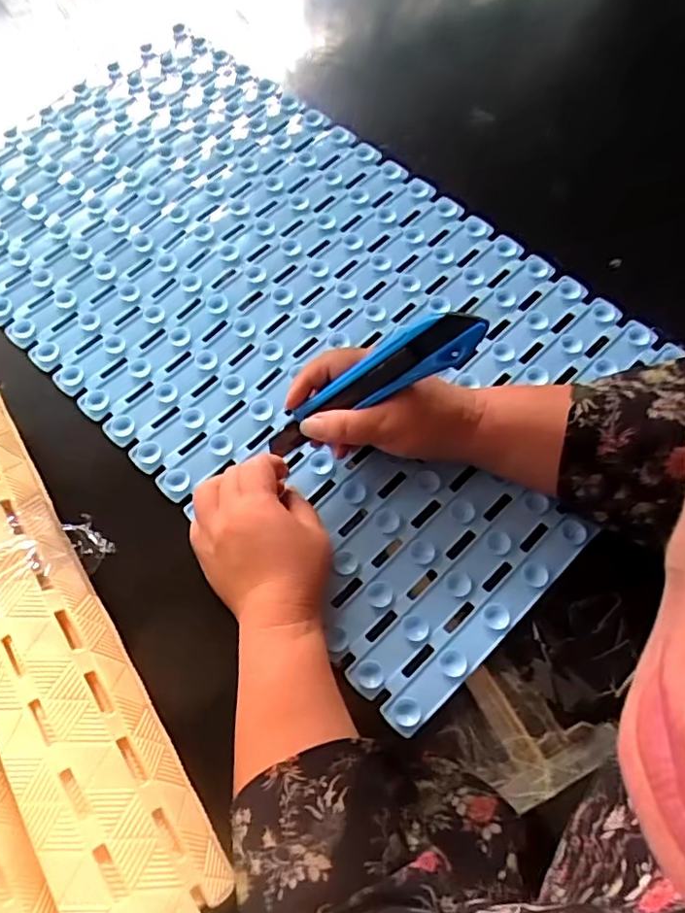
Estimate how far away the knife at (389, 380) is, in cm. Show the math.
Opposite edges: (269, 439), (488, 328)
Physical size parallel to the image plane ≈ 18.0 cm
Apparent size = √((488 − 269)² + (439 − 328)²) = 246 px
Focal length ≈ 580 px
Distance from the camera = focal length × physical size / apparent size = 580 × 18.0 / 246 = 42.4 cm
